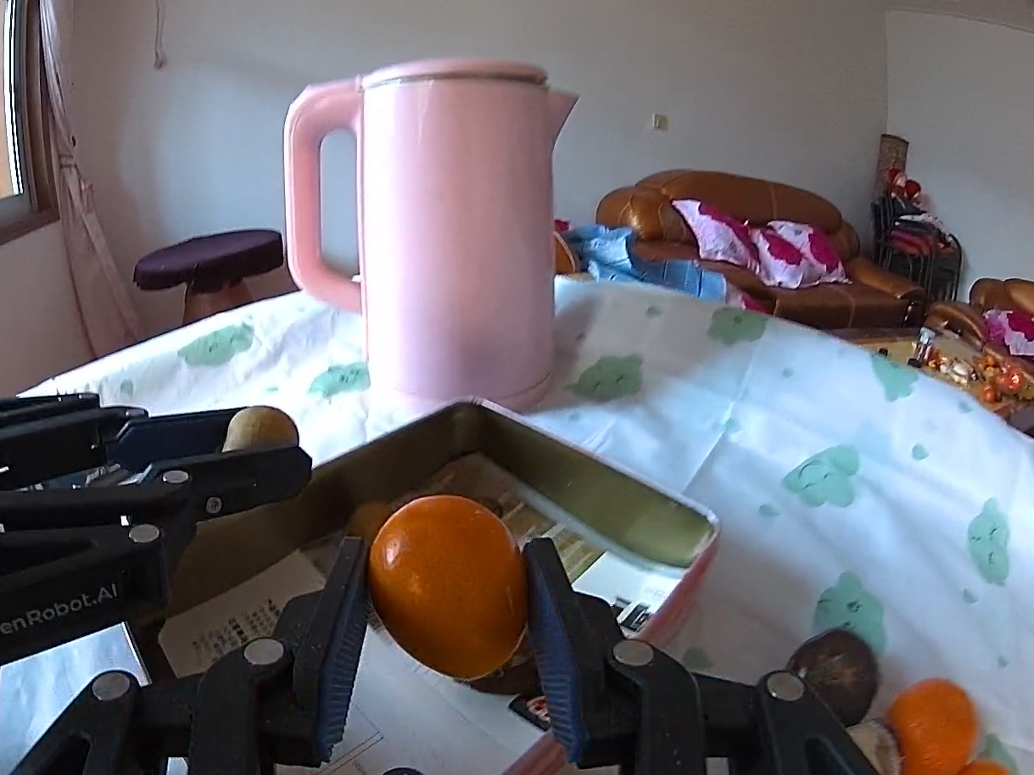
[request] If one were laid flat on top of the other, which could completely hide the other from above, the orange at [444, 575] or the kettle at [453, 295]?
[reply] the kettle
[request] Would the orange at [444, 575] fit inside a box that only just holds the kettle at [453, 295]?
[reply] yes
